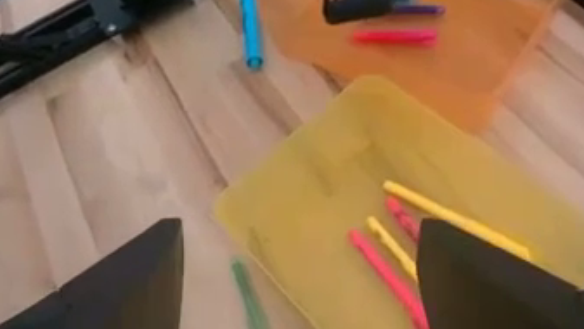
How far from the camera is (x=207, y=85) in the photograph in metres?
0.602

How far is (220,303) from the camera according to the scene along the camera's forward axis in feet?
1.563

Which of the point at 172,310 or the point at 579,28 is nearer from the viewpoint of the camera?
the point at 172,310

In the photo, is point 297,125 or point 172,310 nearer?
point 172,310

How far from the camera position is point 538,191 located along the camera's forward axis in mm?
434

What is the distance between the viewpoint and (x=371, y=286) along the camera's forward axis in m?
0.463

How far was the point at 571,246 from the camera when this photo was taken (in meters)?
0.443

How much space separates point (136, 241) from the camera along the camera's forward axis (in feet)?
0.298

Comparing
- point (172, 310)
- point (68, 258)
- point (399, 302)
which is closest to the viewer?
point (172, 310)

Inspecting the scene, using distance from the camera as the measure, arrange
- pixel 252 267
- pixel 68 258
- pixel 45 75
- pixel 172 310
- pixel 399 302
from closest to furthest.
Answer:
pixel 172 310 < pixel 399 302 < pixel 252 267 < pixel 68 258 < pixel 45 75

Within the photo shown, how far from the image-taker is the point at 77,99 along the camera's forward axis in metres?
0.627

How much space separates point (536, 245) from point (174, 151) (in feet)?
1.110

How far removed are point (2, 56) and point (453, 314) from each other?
0.649 meters

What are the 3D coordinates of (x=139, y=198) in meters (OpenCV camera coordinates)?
(-0.151, 0.033, 0.544)

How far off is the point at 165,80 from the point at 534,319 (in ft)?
1.916

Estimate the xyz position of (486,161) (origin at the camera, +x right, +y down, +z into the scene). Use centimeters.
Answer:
(15.1, -0.2, 45.1)

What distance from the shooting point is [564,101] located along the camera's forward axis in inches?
20.47

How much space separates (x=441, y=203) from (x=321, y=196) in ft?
0.337

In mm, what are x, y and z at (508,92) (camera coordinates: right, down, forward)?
(200, -67, 535)

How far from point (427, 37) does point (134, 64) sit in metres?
0.326

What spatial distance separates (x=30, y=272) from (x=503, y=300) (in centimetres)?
53.2

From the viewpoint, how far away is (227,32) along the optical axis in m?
0.638

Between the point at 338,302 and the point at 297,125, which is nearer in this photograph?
the point at 338,302
